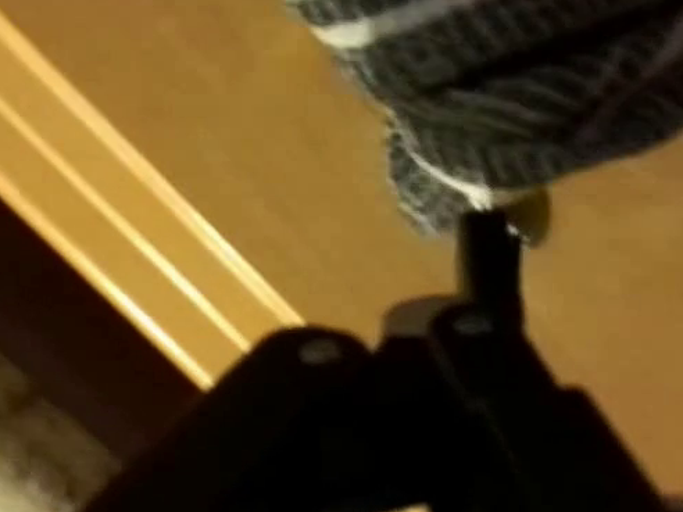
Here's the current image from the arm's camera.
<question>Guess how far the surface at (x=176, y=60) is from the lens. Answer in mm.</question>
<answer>That's 189 millimetres.</answer>
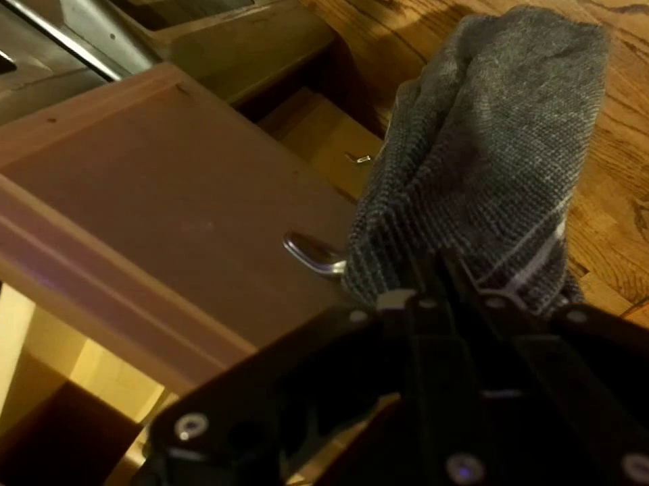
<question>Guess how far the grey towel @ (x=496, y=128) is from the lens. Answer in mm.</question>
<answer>That's 264 millimetres.</answer>
